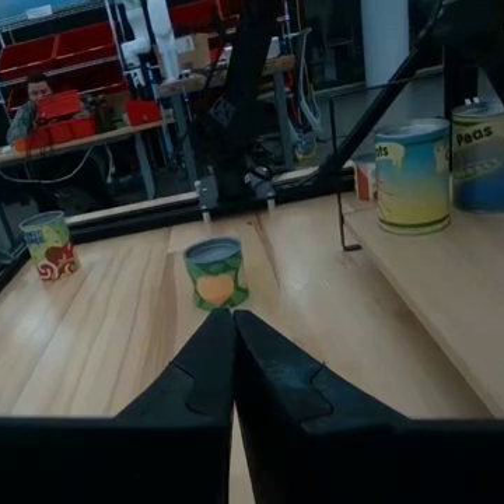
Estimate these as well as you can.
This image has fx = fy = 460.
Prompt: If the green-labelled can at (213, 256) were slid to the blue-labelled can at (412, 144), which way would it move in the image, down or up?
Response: Up.

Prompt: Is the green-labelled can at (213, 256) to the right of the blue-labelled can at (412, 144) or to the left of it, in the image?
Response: Left.

